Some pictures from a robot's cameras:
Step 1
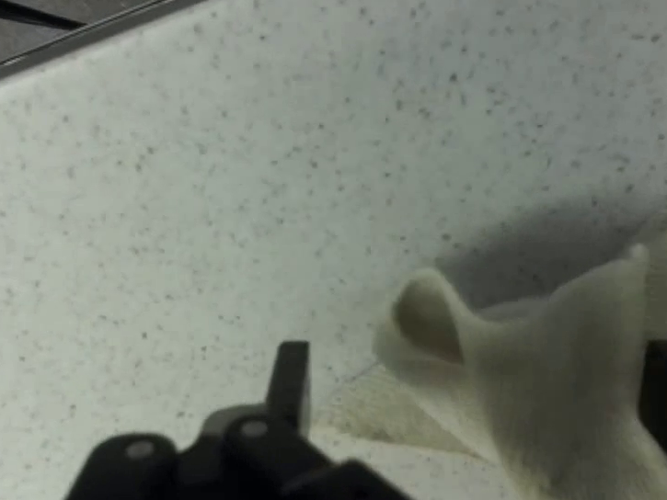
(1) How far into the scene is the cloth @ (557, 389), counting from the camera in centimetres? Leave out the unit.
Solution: 17.2
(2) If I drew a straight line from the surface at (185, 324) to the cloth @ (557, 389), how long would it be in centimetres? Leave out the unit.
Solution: 11.0
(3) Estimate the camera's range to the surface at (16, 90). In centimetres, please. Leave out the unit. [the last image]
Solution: 17.9
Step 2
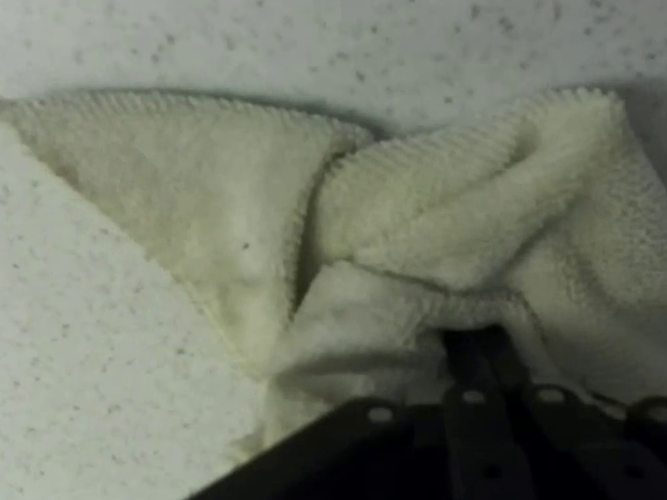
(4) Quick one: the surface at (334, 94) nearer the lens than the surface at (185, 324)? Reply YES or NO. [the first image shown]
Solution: YES
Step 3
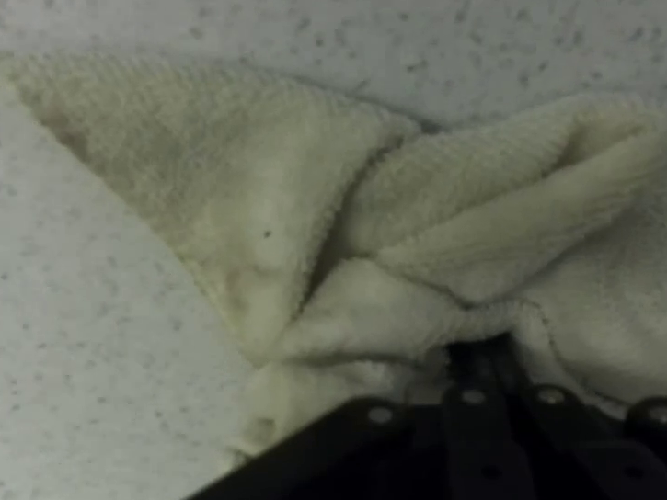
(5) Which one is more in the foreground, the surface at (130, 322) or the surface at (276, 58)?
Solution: surface at (276, 58)
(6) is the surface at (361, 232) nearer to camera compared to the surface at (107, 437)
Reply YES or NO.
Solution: YES
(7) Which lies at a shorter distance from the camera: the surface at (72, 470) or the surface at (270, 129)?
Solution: surface at (270, 129)
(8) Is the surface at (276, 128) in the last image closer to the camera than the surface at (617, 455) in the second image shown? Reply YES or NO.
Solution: NO
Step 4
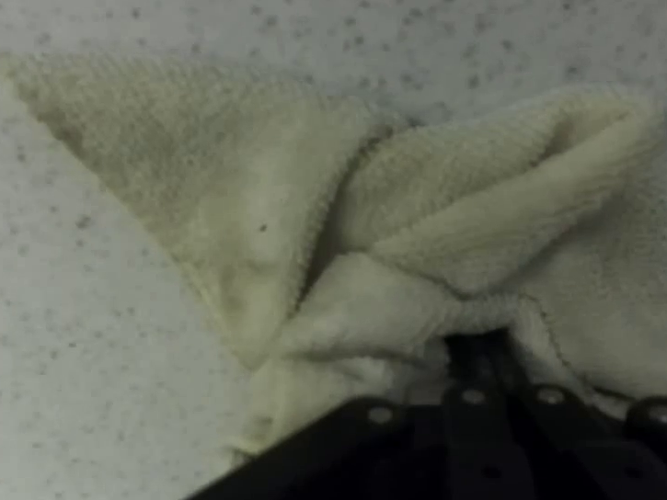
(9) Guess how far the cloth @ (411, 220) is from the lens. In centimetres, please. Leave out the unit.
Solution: 14.9
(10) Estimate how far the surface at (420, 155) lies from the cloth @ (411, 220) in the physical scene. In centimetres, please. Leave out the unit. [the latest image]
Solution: 1.5
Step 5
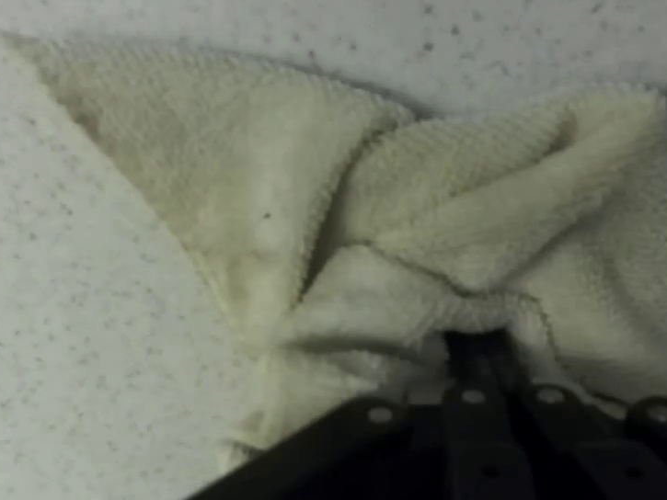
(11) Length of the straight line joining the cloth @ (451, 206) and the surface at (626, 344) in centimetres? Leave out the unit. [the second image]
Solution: 5.3
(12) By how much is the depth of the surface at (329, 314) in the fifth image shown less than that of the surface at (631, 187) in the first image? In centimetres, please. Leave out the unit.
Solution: 3.9
